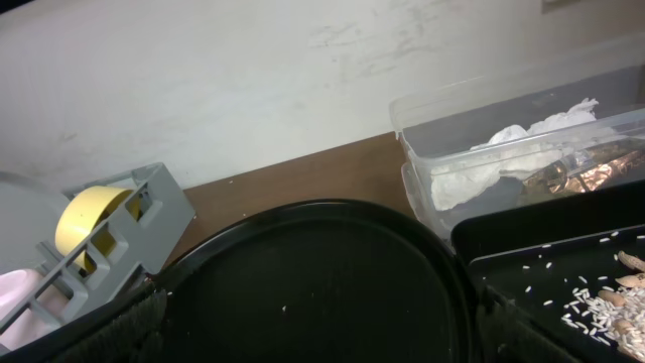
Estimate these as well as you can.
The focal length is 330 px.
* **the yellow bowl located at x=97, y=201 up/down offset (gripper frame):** 0.12 metres down
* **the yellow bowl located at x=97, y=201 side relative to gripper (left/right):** left
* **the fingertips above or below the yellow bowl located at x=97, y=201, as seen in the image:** below
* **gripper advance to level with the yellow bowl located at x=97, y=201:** 0.28 metres
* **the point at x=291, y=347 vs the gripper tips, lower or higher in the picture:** lower
